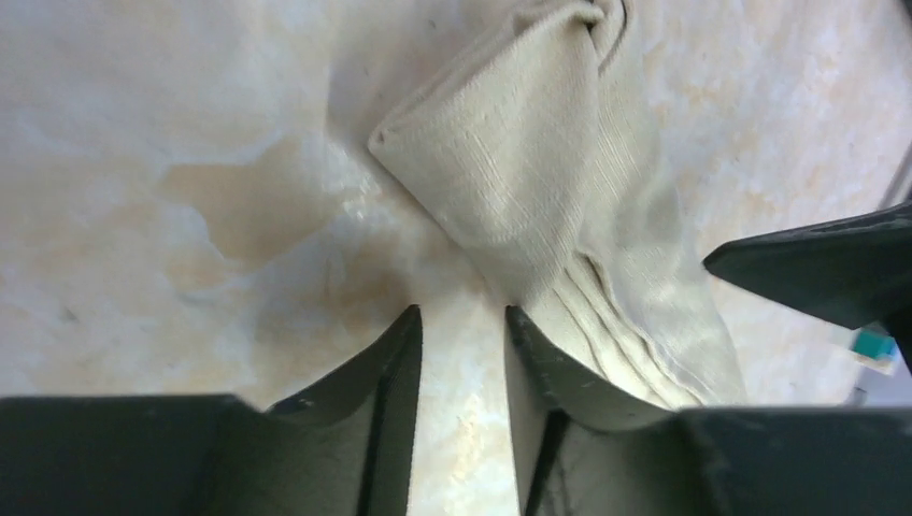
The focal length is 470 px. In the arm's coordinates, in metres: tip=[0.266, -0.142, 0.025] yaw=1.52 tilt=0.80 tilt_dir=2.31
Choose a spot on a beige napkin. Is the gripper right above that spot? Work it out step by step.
Beige napkin: at (517, 145)
Spot straight below the gripper: (442, 305)
Error right in the image ≈ 0.019 m
Error up in the image ≈ 0.054 m
Image right, in the arm's axes = (cos(yaw), sin(yaw)) = (cos(1.52), sin(1.52)) = (0.051, 0.999)
Image up, in the arm's axes = (-sin(yaw), cos(yaw)) = (-0.999, 0.051)
Move = error right × image right + error up × image up = 0.019 × (0.051, 0.999) + 0.054 × (-0.999, 0.051) = (-0.053, 0.022) m
Goal = tip + move = (0.266, -0.142) + (-0.053, 0.022) = (0.213, -0.120) m
Length of the move = √((-0.053)² + 0.022²) = 0.057 m
Lined up (within 0.02 m)? 0.057 ≥ 0.02, so no
